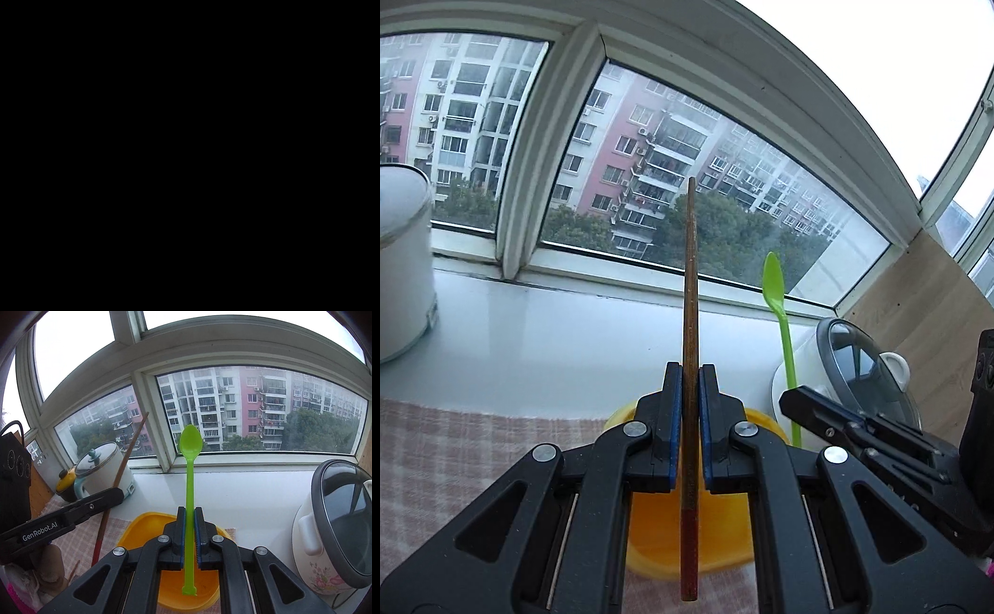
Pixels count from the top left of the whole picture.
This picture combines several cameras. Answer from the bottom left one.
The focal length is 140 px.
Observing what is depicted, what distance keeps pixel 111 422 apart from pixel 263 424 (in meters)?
0.537

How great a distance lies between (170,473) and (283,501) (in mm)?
368

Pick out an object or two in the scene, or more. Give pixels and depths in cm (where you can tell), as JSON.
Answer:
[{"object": "teal handle", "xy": [79, 487], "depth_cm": 31.2}, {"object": "round yellow plastic tub", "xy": [174, 589], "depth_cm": 20.8}, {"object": "grey glass lid", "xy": [335, 532]}, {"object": "slim lime-green plastic spoon", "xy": [190, 460], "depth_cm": 14.8}]

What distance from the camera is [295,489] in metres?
0.327

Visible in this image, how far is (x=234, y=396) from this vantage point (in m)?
0.343

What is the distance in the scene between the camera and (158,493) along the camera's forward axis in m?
0.428

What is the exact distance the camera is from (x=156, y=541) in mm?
75

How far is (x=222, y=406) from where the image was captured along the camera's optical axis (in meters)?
0.372

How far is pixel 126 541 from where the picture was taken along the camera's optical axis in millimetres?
173

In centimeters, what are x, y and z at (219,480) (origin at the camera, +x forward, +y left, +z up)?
(42.0, -9.4, -2.3)

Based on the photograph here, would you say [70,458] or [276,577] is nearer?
[276,577]

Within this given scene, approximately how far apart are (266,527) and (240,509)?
0.267 feet

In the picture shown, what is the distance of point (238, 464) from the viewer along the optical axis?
1.441 ft

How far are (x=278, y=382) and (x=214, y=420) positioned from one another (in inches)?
9.17

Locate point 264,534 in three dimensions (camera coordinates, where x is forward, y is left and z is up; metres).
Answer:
(0.264, -0.171, -0.136)

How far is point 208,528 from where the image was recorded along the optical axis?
93mm

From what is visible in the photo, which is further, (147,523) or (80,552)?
(80,552)

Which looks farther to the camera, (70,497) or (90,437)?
(90,437)
